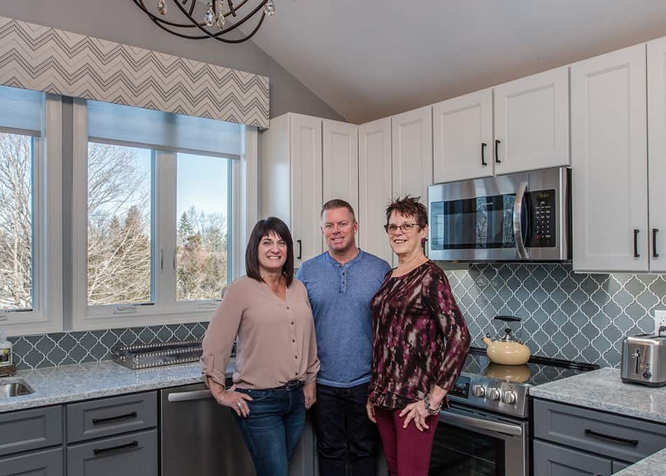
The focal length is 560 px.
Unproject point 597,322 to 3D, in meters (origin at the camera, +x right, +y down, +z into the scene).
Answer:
(1.23, 0.39, 2.61)

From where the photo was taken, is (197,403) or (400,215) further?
(197,403)

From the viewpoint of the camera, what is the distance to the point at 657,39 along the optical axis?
2.15 meters

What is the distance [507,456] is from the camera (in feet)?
7.18

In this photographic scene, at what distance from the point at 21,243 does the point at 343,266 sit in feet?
5.32

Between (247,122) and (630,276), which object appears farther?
(247,122)

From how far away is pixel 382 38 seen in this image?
2969 millimetres

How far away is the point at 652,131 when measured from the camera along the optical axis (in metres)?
2.14

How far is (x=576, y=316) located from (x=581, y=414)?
2.61 ft

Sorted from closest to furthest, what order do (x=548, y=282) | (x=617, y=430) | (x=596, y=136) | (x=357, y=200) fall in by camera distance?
(x=617, y=430) → (x=596, y=136) → (x=548, y=282) → (x=357, y=200)

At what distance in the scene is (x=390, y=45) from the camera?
9.86 feet

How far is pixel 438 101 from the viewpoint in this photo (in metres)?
3.31

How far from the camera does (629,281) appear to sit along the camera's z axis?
2498 mm

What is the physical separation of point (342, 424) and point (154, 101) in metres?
1.89

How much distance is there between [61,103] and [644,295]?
9.34ft

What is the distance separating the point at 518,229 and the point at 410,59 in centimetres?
118

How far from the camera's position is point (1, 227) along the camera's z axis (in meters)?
2.69

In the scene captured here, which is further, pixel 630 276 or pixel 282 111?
pixel 282 111

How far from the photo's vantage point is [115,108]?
291 cm

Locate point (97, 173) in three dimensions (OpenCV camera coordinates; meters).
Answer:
(-1.24, -0.34, 2.93)

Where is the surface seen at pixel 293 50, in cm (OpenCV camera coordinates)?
(-23, -112, 332)

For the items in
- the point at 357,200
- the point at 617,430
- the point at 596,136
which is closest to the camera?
the point at 617,430

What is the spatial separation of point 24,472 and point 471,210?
7.01 feet
